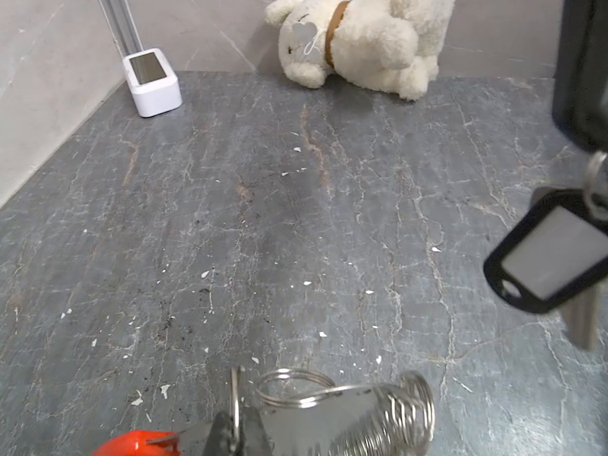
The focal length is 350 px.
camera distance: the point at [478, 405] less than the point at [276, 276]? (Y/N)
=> Y.
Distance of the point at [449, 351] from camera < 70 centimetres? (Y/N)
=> Y.
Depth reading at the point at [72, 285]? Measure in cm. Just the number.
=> 34.8
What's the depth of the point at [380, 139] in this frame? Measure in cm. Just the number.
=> 48.2
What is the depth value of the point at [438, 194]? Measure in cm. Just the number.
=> 41.6
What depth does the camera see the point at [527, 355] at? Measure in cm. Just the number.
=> 30.4
